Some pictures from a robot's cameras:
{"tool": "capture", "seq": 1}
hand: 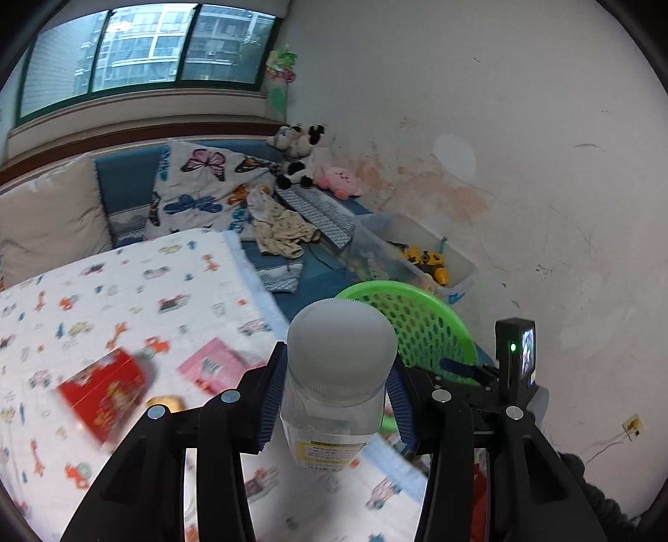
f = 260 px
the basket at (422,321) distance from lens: 0.483 meters
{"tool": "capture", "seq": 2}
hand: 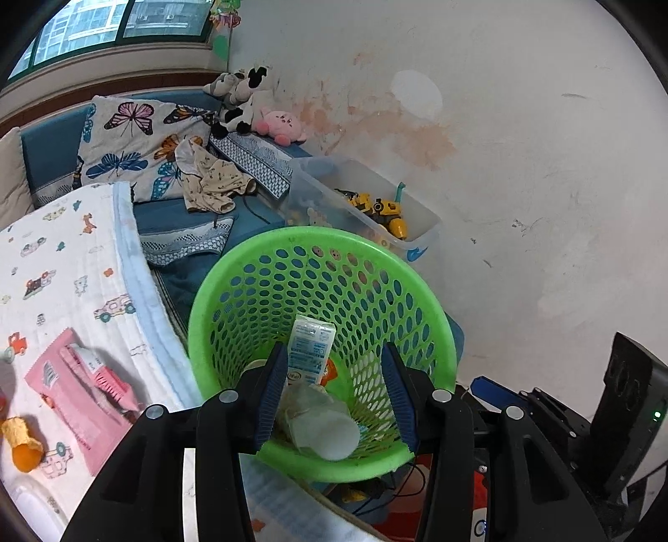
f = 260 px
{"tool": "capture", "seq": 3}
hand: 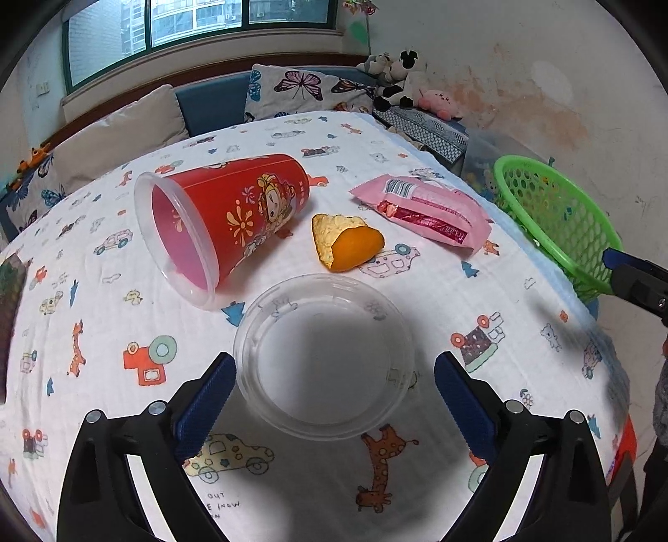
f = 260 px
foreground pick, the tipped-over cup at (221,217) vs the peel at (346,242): The tipped-over cup
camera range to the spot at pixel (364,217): 0.224 meters
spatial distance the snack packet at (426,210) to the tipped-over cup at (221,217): 0.158 meters
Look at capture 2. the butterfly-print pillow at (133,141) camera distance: 0.632 meters
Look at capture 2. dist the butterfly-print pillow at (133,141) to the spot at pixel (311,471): 1.103 meters
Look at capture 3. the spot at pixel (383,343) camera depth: 0.151 meters
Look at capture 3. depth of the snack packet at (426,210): 0.199 meters
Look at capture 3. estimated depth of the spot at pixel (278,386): 0.132 meters
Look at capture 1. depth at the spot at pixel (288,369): 0.106 meters
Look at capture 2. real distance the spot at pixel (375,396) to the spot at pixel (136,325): 0.324 meters
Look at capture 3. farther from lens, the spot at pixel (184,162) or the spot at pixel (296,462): The spot at pixel (184,162)
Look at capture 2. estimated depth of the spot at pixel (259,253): 0.277 meters
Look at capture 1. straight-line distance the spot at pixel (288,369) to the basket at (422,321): 0.426 meters
